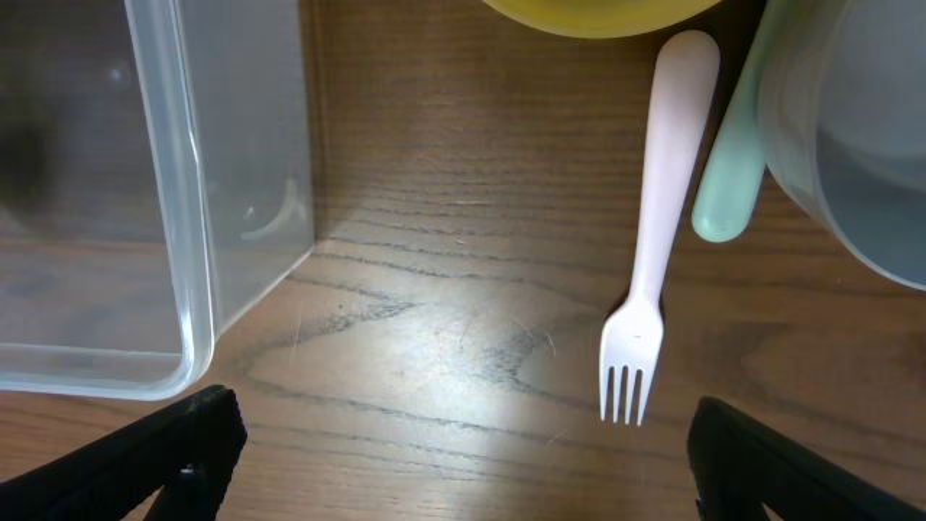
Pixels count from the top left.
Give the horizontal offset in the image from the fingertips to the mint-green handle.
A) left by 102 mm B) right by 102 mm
B
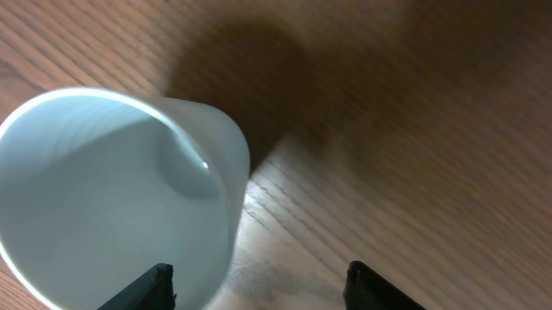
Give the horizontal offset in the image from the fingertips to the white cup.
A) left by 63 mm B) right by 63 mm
A
